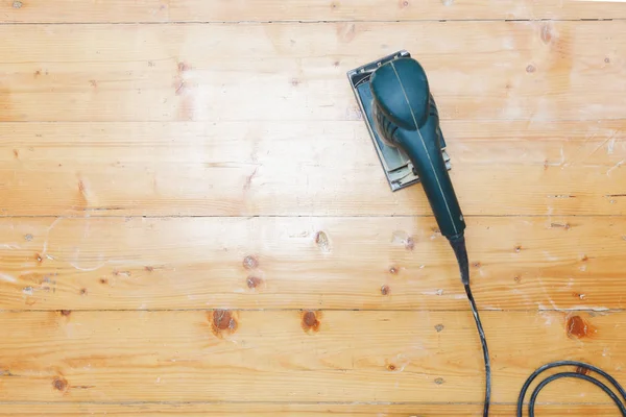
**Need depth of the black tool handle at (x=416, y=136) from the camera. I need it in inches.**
Estimated at 43.7in.

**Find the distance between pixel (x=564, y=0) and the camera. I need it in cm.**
123.9cm or so.

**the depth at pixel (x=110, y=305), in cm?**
I'd say 123.4cm.

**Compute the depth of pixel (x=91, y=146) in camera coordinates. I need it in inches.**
I'd estimate 49.0in.

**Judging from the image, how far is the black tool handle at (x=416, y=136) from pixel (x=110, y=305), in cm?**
Around 56.0cm.

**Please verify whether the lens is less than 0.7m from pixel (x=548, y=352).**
No.

